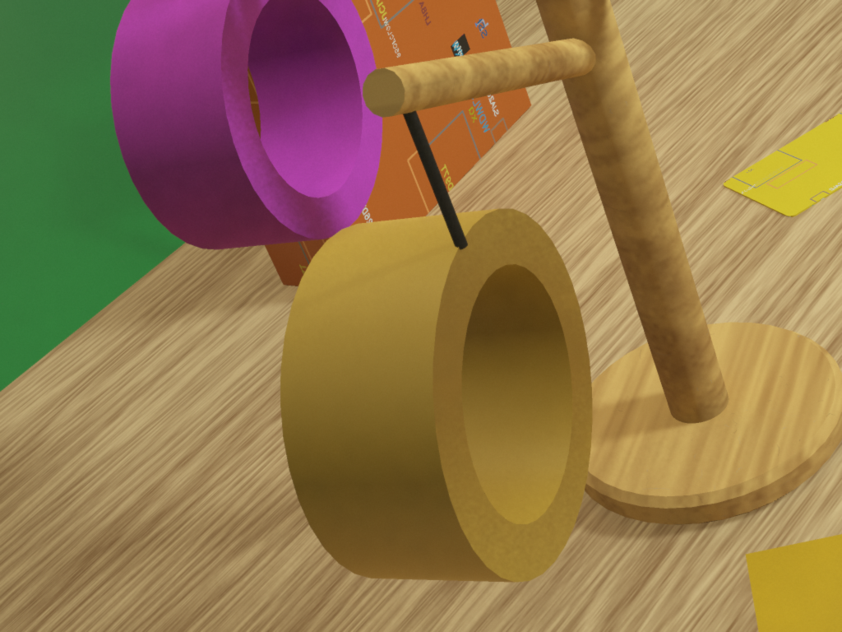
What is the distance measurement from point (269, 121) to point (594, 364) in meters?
0.172

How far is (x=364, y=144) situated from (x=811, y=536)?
8.71 inches

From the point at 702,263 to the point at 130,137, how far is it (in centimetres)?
27.8

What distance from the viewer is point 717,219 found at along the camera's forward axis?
0.699 m

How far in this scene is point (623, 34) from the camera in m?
0.904

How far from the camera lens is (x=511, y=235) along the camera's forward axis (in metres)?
0.436

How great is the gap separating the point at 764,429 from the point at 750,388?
0.026 meters

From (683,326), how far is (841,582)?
0.416ft

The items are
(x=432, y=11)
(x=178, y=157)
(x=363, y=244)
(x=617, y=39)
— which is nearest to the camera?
(x=363, y=244)

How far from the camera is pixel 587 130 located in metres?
0.499

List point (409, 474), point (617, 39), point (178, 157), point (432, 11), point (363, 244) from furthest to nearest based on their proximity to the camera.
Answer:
point (432, 11)
point (178, 157)
point (617, 39)
point (363, 244)
point (409, 474)

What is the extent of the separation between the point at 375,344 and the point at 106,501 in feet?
1.054

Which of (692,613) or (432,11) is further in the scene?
(432,11)

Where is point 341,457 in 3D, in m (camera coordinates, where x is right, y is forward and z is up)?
(-0.022, 0.404, -0.038)

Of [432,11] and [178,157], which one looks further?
[432,11]

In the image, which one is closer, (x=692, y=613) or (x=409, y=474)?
(x=409, y=474)

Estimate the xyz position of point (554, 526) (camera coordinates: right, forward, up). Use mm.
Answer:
(40, 450, -64)

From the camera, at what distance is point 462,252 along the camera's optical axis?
408mm

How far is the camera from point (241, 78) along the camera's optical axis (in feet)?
1.667

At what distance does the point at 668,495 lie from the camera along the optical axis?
1.750 ft

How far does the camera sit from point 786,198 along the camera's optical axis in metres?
0.691

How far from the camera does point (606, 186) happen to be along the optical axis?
510 millimetres

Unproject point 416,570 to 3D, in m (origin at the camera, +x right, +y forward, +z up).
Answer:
(-0.001, 0.425, -0.073)
